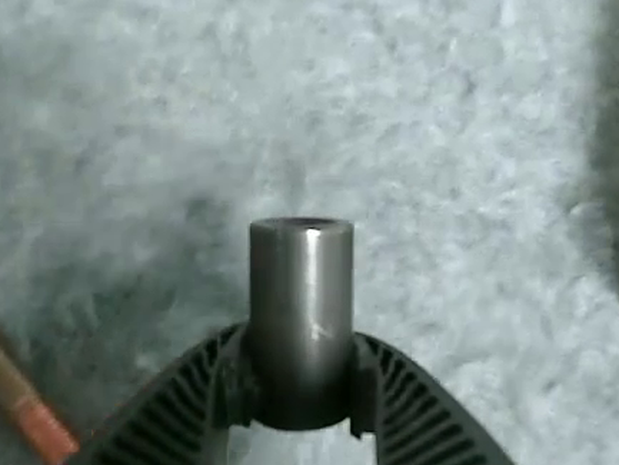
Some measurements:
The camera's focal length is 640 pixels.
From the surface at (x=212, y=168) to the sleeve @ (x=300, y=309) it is 8.4 centimeters.
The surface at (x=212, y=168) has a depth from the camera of 18.5 centimeters.
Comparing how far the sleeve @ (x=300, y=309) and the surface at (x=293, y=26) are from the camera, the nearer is the sleeve @ (x=300, y=309).
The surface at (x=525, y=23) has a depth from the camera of 21.4 centimeters.
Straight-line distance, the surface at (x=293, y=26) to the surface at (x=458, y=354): 11.4 centimeters.
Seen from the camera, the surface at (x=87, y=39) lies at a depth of 19.8 centimeters.
